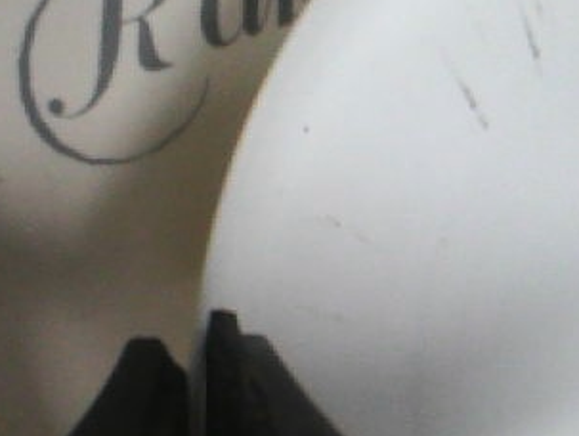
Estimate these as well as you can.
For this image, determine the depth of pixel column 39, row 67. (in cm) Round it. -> 14 centimetres
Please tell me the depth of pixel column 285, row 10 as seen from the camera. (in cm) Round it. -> 15 centimetres
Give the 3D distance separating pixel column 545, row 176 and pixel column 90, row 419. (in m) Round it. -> 0.10 metres
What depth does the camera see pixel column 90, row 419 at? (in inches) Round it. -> 4 inches
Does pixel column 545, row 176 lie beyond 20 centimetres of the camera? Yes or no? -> no
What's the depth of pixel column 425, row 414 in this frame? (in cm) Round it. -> 16 centimetres
